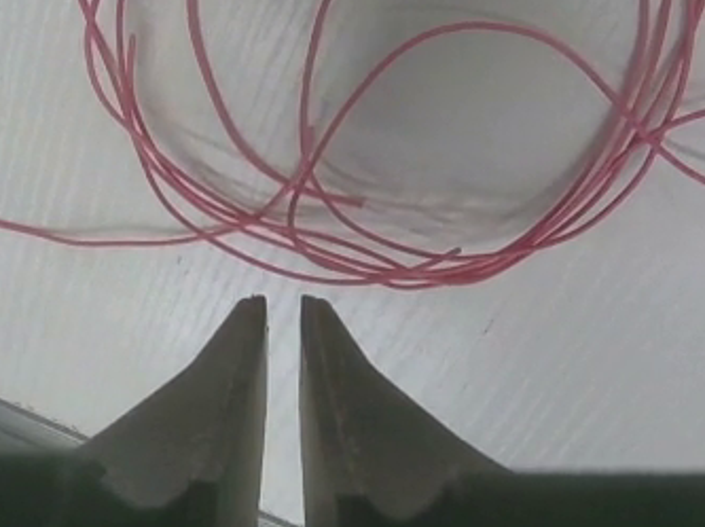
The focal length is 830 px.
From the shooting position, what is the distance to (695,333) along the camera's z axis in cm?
19.4

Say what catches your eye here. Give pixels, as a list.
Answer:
- red-pink cable (642, 30)

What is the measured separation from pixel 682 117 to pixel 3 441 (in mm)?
205

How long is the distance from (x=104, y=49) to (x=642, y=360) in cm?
14.2

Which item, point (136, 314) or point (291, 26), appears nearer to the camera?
point (291, 26)

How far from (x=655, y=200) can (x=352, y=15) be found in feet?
0.244

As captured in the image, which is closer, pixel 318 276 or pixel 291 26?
pixel 291 26

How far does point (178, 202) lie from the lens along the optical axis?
189mm

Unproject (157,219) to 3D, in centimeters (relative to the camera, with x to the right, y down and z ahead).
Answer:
(-4.6, -1.1, 19.2)

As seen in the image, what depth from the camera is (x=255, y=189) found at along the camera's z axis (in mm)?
185

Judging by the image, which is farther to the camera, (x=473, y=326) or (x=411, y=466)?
(x=473, y=326)

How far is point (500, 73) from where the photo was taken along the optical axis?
0.540 feet

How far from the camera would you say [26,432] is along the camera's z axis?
0.785 feet

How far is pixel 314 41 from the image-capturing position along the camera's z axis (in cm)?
16.5

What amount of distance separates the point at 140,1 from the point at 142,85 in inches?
0.73

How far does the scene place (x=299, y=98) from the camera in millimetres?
172

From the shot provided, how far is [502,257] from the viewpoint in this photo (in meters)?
0.188

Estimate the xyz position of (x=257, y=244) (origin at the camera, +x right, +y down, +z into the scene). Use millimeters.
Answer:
(-22, -5, 193)
